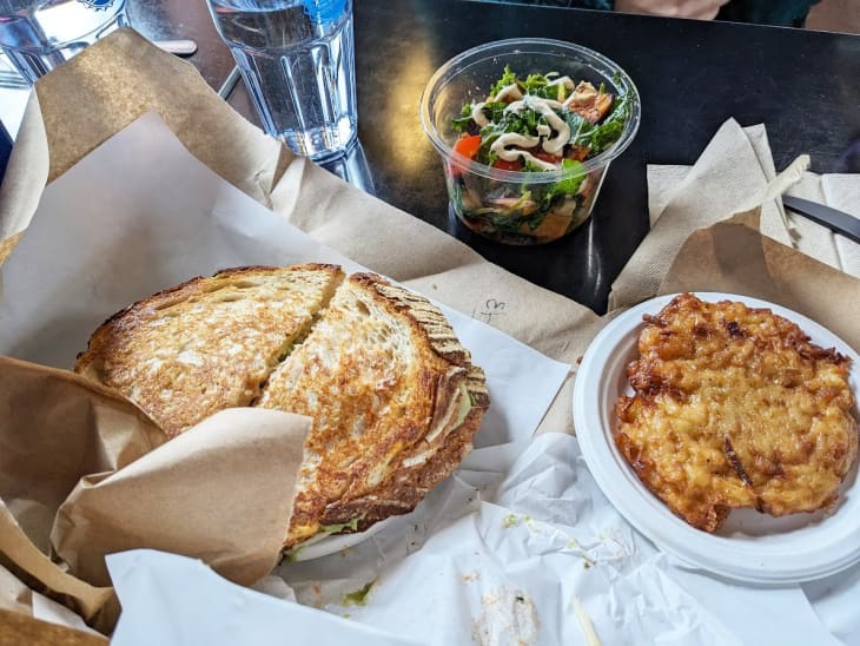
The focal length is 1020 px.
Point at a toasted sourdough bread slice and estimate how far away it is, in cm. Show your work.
Position in the image: (375, 406)
Edge pixels: (344, 521), (405, 290)
Size in the image = √((405 − 344)² + (521 − 290)²) = 239 px
Actual size ≈ 10.4 cm
Distance = focal length × actual size / size in the image = 1020 × 10.4 / 239 = 44.4 cm
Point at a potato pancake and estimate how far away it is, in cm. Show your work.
Position in the image: (735, 414)
Edge pixels: (629, 364), (851, 466)
Size in the image = √((851 − 629)² + (466 − 364)²) = 244 px
Actual size ≈ 10.6 cm
Distance = focal length × actual size / size in the image = 1020 × 10.6 / 244 = 44.3 cm
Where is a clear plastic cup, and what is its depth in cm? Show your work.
Position in the image: (515, 189)
Edge pixels: (513, 243), (524, 40)
Size in the image = √((524 − 513)² + (243 − 40)²) = 203 px
Actual size ≈ 10.7 cm
Distance = focal length × actual size / size in the image = 1020 × 10.7 / 203 = 53.8 cm
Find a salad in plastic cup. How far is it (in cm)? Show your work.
Position in the image: (527, 133)
Edge pixels: (451, 209), (607, 58)
Size in the image = √((607 − 451)² + (209 − 58)²) = 217 px
Actual size ≈ 11.2 cm
Distance = focal length × actual size / size in the image = 1020 × 11.2 / 217 = 52.6 cm
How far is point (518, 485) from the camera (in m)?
0.452
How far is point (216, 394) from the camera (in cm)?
44.1
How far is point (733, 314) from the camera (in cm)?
47.5
